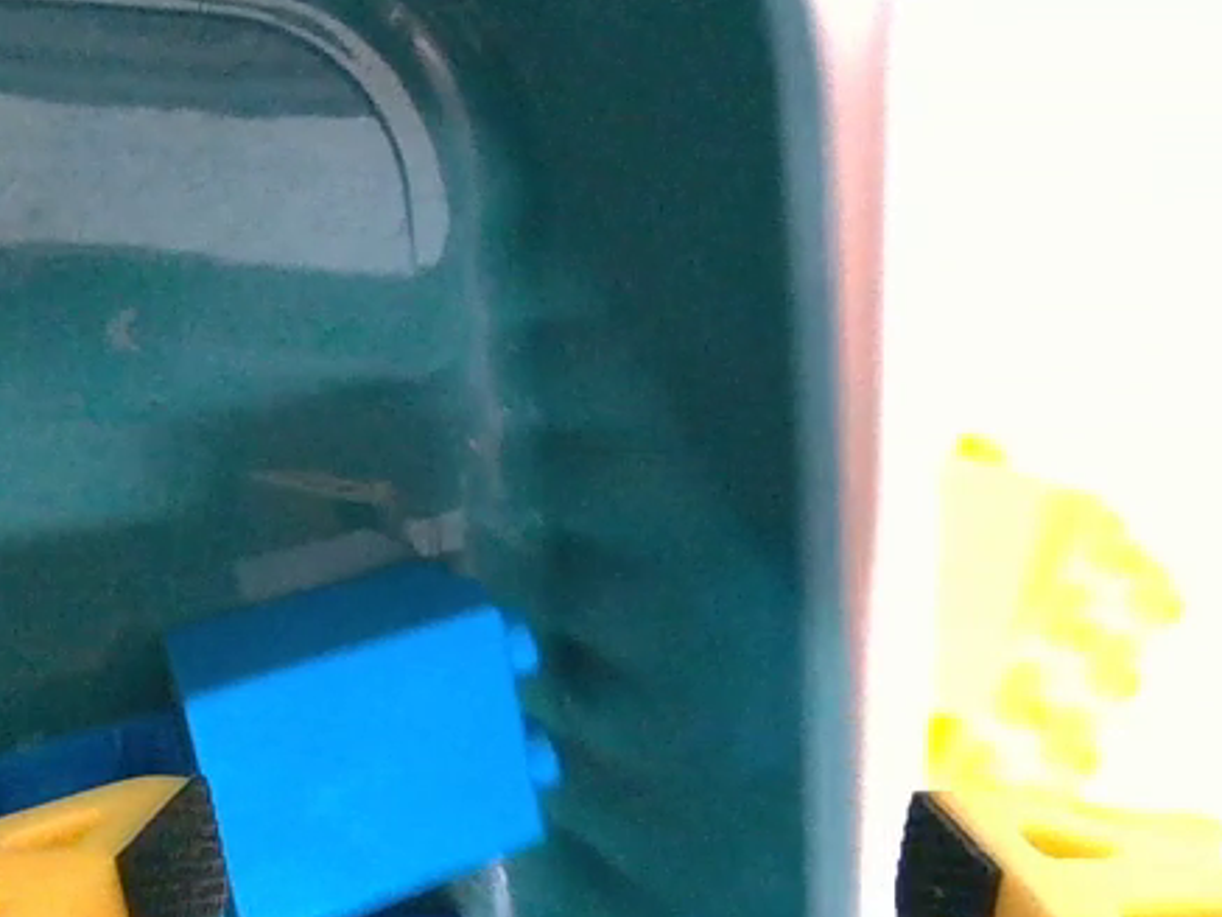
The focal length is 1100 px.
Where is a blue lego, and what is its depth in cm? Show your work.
Position in the image: (376, 761)
Opposite edges: (330, 587), (417, 891)
Size in the image = √((417 − 330)² + (891 − 587)²) = 316 px
True size ≈ 4.1 cm
Depth = focal length × true size / size in the image = 1100 × 4.1 / 316 = 14.3 cm
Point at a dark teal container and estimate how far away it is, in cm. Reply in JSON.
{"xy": [219, 160], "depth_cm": 14.7}
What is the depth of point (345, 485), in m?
0.158
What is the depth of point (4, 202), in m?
0.138
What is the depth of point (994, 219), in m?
0.200
